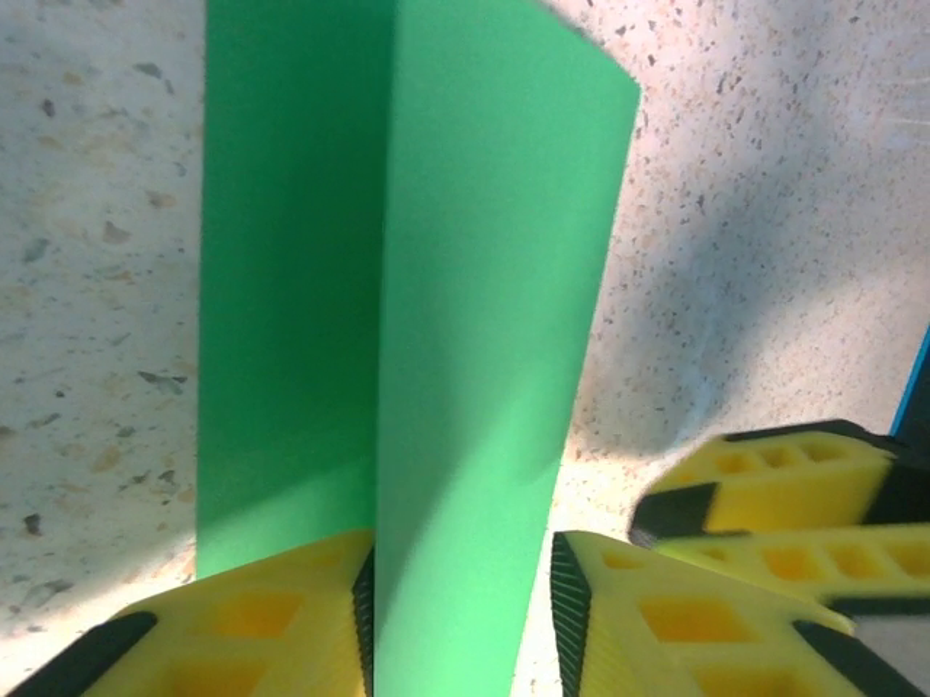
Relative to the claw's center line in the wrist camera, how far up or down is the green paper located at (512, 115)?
up 6.3 centimetres
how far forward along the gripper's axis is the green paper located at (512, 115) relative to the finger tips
approx. 5.1 centimetres
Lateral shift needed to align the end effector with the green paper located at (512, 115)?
right 0.7 centimetres
